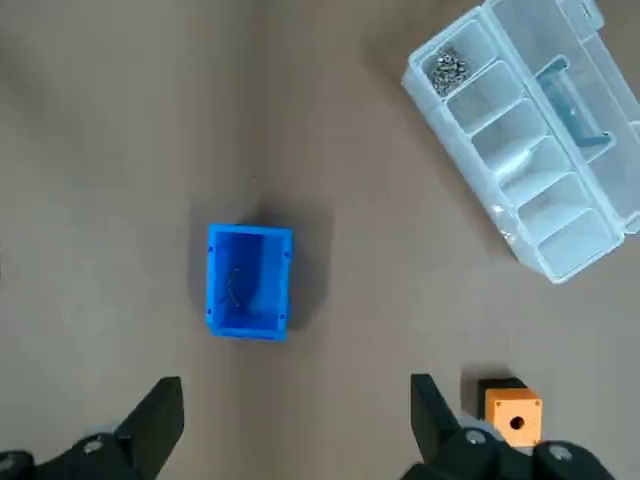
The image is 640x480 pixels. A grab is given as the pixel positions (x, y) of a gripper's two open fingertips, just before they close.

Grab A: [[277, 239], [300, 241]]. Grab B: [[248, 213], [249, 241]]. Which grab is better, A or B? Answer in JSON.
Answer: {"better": "B", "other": "off_balance"}

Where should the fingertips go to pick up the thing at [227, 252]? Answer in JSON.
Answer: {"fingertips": [[274, 284], [297, 286]]}

